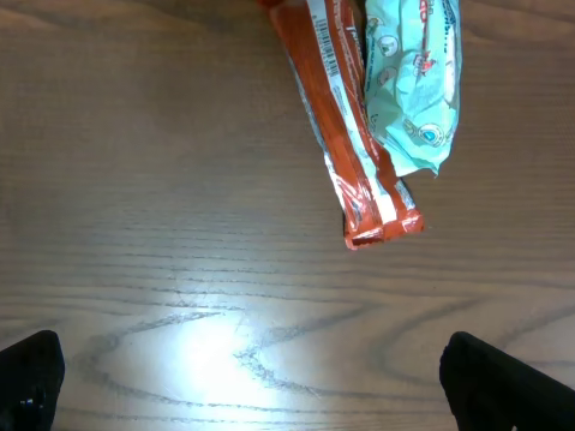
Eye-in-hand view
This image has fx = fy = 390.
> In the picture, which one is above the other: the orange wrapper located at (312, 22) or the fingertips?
the orange wrapper located at (312, 22)
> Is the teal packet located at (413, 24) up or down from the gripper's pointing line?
up
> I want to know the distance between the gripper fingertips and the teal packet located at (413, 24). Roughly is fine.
0.19 metres
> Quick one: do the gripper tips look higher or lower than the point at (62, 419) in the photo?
higher
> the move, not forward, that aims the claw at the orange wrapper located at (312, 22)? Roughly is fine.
0.03 metres to the right and 0.07 metres up
